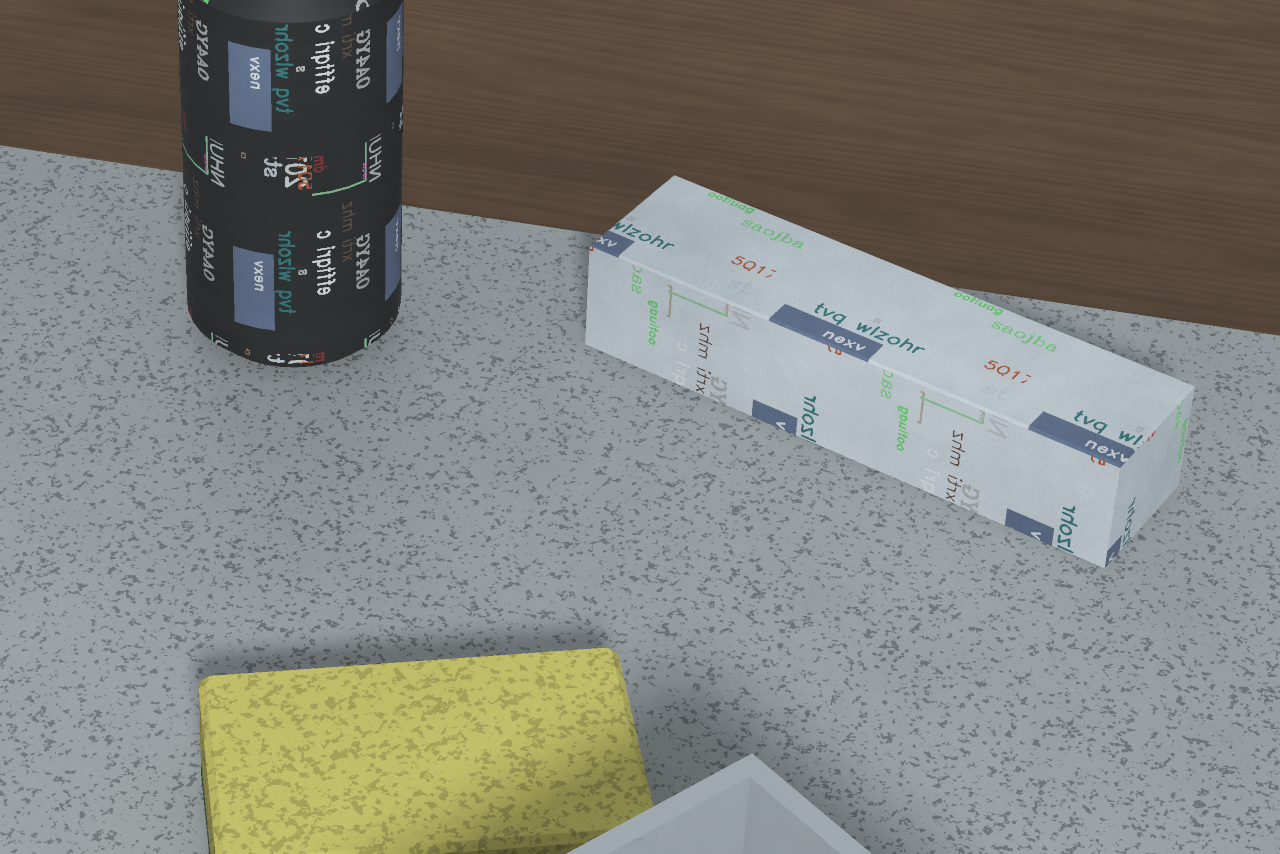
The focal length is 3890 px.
Distance from the point at (1112, 838) to the box at (889, 368)? (in cm) about 16.8 cm
which one is more distant the point at (1137, 302) or the box at (889, 368) the point at (1137, 302)
How far does the camera sit from the point at (1112, 838)? (in cm) about 104.1 cm
Report the point-to-point distance between the point at (917, 477) and the point at (1258, 317). (in cm) about 136.0 cm
Give the depth of the point at (1086, 424) relative to the camera. (in cm) about 112.0 cm
What's the camera depth reading for the point at (862, 459)? (in cm) about 116.1 cm
what depth is the point at (1258, 317) at
(in cm) about 247.4 cm
What's the camera's distance to the point at (917, 477)? (in cm) about 115.2 cm
